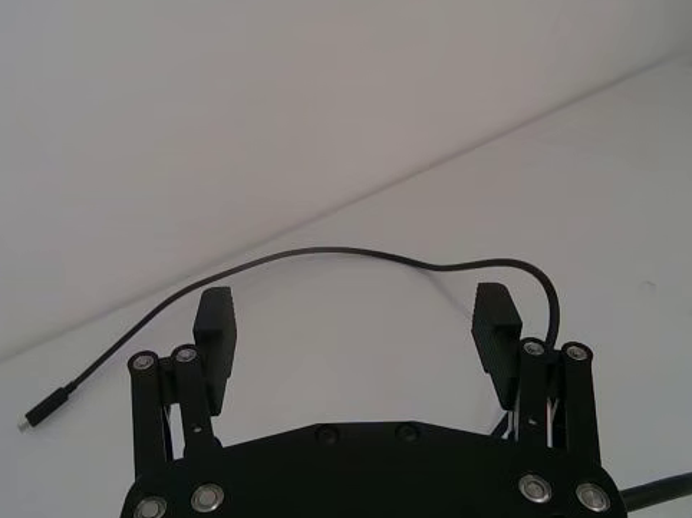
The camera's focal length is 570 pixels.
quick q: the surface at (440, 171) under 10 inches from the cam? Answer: no
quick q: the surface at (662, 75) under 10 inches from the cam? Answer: no
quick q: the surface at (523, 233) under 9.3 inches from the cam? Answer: no
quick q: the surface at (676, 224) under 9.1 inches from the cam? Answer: no
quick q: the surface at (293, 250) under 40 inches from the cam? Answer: yes
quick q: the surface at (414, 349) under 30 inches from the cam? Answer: yes
